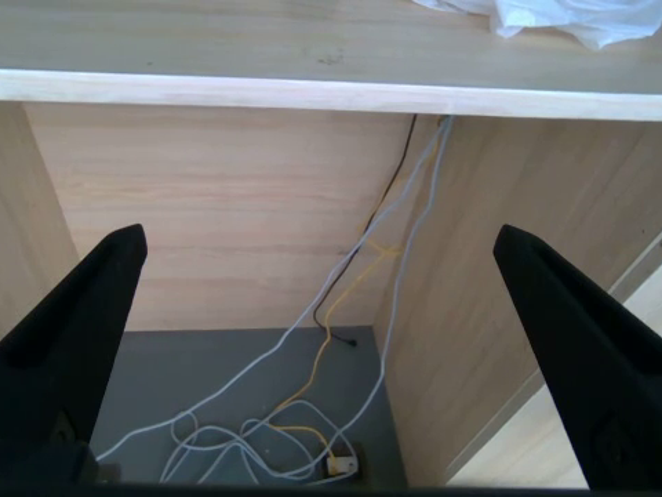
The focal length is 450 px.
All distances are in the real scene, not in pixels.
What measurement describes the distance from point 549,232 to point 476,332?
8.98 inches

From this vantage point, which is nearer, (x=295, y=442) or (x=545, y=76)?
(x=545, y=76)

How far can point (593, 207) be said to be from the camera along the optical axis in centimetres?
52.1

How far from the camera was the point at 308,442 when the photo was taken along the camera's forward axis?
41.53 inches

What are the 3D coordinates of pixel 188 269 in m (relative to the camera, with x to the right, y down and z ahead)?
(-0.341, 0.052, 1.048)

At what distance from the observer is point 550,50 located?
1.099 ft

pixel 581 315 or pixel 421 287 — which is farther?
pixel 421 287

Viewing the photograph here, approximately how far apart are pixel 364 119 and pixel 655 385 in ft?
2.599

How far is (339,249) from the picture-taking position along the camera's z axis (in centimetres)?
105.9

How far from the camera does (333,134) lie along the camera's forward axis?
84.6cm

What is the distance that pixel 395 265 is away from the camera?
1104 millimetres

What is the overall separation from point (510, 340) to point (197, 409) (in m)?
0.743

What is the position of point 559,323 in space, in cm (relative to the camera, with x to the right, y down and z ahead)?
(5.0, 1.7, 10.4)

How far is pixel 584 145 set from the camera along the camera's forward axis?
0.535 m

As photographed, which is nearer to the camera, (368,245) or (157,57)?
(157,57)

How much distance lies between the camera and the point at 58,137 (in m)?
0.762

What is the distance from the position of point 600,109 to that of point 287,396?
3.150 ft
